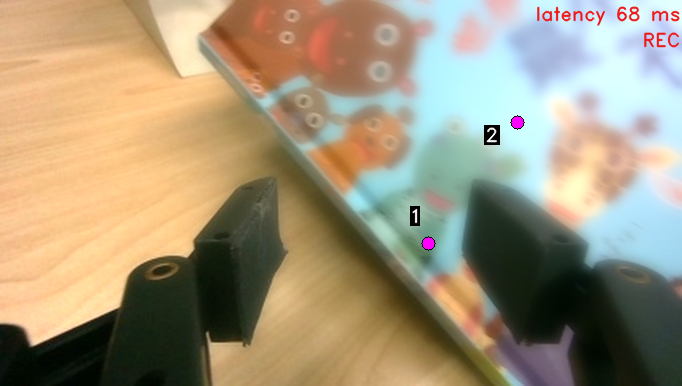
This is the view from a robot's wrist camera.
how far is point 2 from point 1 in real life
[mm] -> 64
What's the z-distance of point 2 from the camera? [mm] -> 150
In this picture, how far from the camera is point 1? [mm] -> 151
